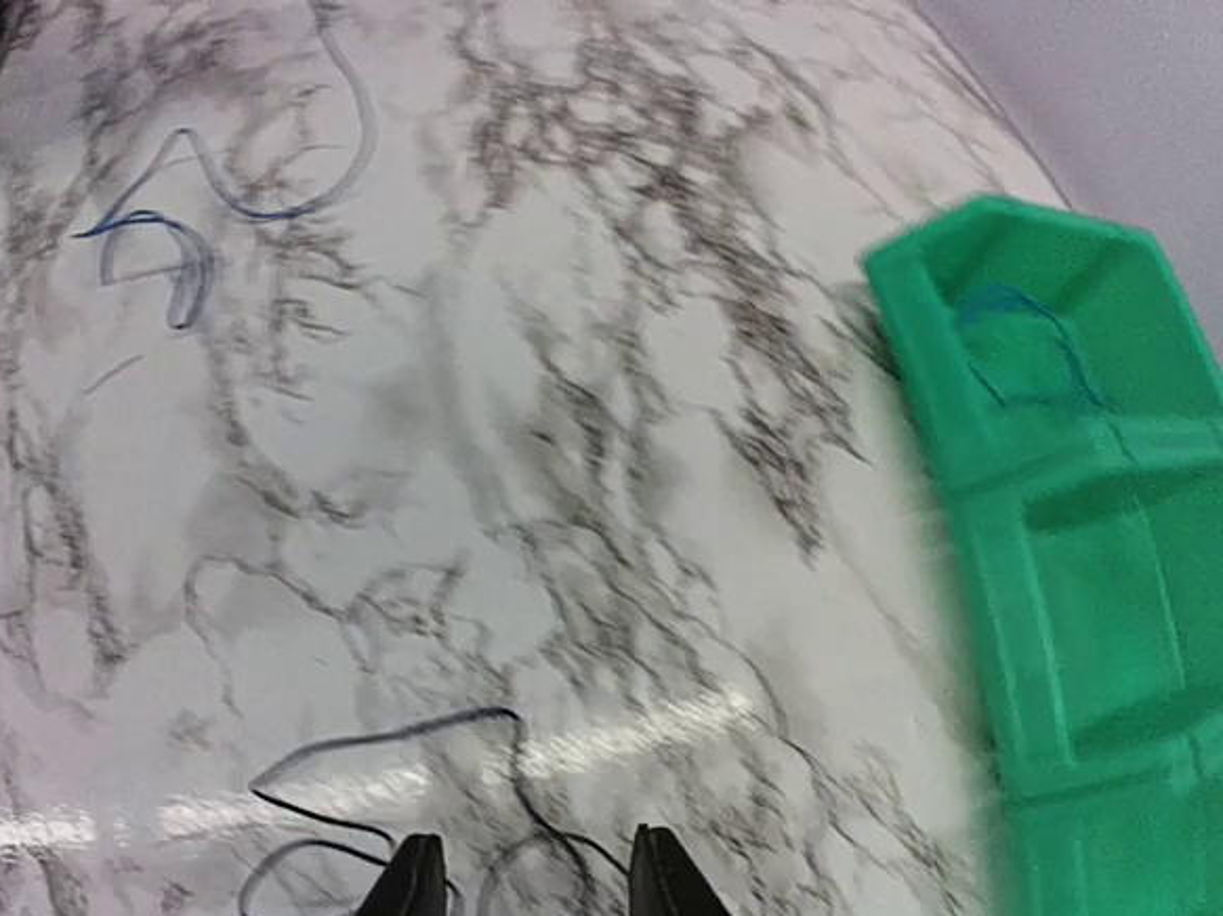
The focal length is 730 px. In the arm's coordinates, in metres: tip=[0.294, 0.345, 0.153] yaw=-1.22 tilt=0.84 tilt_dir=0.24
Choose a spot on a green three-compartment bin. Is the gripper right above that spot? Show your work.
Green three-compartment bin: at (1047, 341)
Spot straight below the gripper: (485, 815)
Error right in the image ≈ 0.304 m
Error up in the image ≈ 0.211 m
Image right, in the arm's axes = (cos(yaw), sin(yaw)) = (cos(-1.22), sin(-1.22)) = (0.344, -0.939)
Image up, in the arm's axes = (-sin(yaw), cos(yaw)) = (0.939, 0.344)
Move = error right × image right + error up × image up = 0.304 × (0.344, -0.939) + 0.211 × (0.939, 0.344) = (0.303, -0.213) m
New position = tip + move = (0.294, 0.345) + (0.303, -0.213) = (0.597, 0.132) m
Length of the move = √(0.303² + (-0.213)²) = 0.370 m
Lined up (within 0.02 m)? 0.370 ≥ 0.02, so no
